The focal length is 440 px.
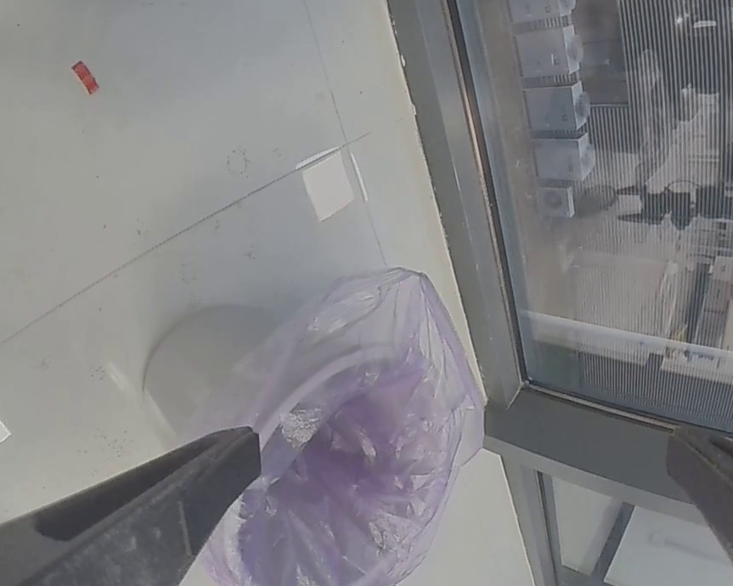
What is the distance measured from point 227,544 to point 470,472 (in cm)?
86.0

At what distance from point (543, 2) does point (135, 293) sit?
63.6 cm

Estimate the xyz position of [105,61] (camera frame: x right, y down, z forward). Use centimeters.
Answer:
(-25.5, -20.5, 36.0)

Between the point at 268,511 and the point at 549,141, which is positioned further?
the point at 549,141

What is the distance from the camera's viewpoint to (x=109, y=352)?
426 millimetres

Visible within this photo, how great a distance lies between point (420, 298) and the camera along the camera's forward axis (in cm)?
35.8

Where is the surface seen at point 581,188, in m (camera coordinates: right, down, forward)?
(0.342, -0.163, 0.639)

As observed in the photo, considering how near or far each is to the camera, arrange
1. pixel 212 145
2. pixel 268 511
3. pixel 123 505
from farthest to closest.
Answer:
pixel 212 145 → pixel 268 511 → pixel 123 505

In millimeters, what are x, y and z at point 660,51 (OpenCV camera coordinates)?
(375, -309, 436)

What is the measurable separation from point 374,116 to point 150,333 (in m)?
0.406

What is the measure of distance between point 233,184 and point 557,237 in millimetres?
540

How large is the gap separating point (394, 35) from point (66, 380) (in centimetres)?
61.0

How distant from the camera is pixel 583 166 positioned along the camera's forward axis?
24.17 inches

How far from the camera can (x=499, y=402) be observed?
0.975 meters

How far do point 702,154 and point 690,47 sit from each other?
0.494ft

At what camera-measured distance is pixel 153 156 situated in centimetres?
41.6

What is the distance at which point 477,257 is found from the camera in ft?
2.581

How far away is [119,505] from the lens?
66 mm

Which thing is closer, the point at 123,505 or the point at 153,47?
the point at 123,505

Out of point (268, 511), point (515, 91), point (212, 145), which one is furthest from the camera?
point (515, 91)

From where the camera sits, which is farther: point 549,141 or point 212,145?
point 549,141

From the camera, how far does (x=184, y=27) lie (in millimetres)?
399

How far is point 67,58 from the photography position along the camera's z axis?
1.103 feet
